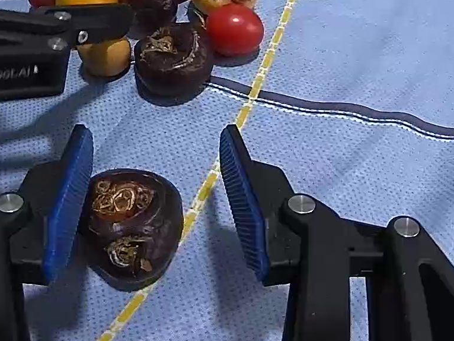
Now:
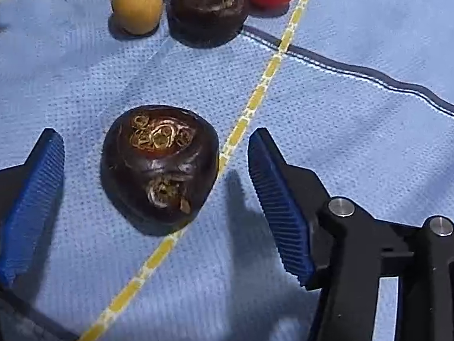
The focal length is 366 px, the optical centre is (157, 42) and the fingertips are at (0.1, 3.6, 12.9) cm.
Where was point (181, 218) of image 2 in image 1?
[145, 276]
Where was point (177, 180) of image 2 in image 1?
[137, 241]
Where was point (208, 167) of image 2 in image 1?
[171, 227]
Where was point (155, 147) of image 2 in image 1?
[116, 211]
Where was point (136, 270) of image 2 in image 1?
[108, 324]
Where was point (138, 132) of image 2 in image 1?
[100, 197]
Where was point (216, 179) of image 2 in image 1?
[180, 236]
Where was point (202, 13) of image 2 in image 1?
[164, 72]
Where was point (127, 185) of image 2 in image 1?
[94, 246]
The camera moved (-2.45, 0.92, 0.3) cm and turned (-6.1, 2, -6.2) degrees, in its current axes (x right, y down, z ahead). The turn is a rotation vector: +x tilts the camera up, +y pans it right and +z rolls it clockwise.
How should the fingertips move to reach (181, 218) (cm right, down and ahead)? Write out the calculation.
Same point in image 1: (145, 276)
Lens distortion: too large to triangulate
Estimated depth ~ 11.2 cm
Right of the camera ~ 0.8 cm
Down from the camera ~ 5.9 cm
From the fingertips = (right, down, depth) - fingertips = (0.8, 5.9, 11.2) - (0.1, 3.6, 12.9) = (0.7, 2.3, -1.7) cm
Between the fingers? maybe
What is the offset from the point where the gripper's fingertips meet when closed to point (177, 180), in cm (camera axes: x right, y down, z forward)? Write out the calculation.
Same point in image 1: (137, 241)
Lens distortion: too large to triangulate
Estimated depth ~ 11.5 cm
Right of the camera ~ 0.7 cm
Down from the camera ~ 4.6 cm
From the fingertips = (right, down, depth) - fingertips = (0.7, 4.6, 11.5) - (0.1, 3.6, 12.9) = (0.6, 1.0, -1.4) cm
Between the fingers? yes
